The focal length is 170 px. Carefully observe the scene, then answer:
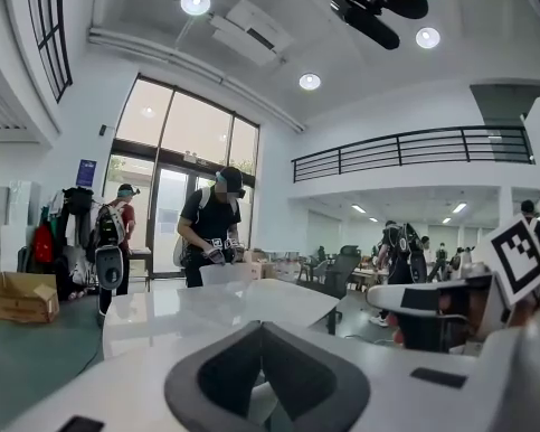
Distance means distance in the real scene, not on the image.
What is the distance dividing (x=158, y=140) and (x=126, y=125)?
0.761m

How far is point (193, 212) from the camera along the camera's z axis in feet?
4.042

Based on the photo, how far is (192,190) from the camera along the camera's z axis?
147.99 inches

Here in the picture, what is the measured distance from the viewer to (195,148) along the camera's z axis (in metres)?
3.798

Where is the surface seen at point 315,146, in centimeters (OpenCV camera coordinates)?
(146.4, -224.9, 523.4)

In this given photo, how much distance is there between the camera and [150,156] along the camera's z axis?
3.066 metres

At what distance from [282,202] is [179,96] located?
4089 mm

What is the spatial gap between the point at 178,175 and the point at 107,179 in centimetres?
150.9

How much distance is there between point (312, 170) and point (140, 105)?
4832 millimetres

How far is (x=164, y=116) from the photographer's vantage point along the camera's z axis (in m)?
3.283

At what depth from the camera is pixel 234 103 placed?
172.27 inches

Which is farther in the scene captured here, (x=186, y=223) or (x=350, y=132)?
(x=350, y=132)

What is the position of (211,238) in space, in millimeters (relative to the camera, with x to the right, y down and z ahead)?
(-463, 177, 1281)

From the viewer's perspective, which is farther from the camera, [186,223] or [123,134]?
[123,134]

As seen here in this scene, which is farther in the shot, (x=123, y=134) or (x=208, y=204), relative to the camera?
(x=123, y=134)

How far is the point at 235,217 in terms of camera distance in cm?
146.7

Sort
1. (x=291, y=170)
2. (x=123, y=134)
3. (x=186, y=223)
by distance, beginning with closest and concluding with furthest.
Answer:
(x=186, y=223) → (x=123, y=134) → (x=291, y=170)

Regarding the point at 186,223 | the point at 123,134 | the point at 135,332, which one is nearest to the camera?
the point at 135,332

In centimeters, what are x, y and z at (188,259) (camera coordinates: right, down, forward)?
(-65.0, 33.4, 122.0)

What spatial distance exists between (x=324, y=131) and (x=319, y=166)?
4.023 ft

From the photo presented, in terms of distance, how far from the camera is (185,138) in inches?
142.64

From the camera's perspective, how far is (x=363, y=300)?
288.3cm

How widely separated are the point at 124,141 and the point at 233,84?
2.990 meters
